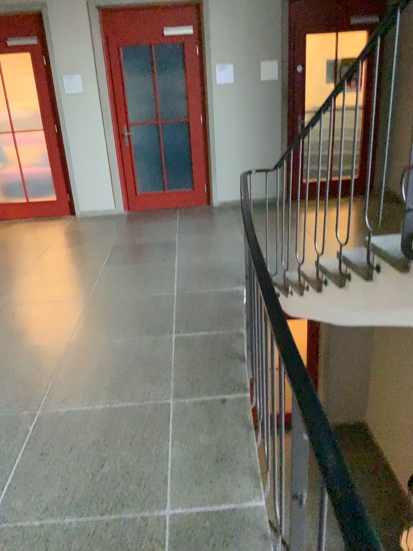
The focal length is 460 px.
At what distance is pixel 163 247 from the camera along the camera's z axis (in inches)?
187

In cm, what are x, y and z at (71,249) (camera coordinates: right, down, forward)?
(-143, -21, 486)

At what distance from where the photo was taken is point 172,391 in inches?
98.1

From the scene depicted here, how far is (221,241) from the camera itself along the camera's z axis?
484cm

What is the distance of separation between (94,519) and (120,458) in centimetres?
31

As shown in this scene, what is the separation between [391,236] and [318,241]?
261 centimetres

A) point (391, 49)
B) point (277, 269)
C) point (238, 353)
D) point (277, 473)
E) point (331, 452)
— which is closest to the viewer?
point (331, 452)

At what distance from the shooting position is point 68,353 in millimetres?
2926

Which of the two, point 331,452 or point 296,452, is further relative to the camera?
point 296,452

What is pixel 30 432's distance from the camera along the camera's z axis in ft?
7.34

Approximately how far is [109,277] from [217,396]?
1.99m

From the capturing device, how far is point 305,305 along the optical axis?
2.84 meters

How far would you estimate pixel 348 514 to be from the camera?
0.70m

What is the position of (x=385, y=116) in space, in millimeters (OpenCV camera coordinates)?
(724, -618, 1845)

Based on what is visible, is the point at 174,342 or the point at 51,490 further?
the point at 174,342

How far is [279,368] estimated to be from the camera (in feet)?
4.29

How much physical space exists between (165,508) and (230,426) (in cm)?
52

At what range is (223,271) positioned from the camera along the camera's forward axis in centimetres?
409

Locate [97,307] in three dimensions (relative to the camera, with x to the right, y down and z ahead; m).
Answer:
(-0.84, 0.30, 3.53)

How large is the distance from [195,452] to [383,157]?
1518 millimetres

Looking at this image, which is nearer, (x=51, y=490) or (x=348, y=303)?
(x=51, y=490)

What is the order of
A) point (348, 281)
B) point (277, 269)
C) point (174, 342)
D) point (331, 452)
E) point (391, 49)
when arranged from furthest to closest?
point (277, 269)
point (174, 342)
point (348, 281)
point (391, 49)
point (331, 452)

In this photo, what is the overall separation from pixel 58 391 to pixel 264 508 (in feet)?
4.73
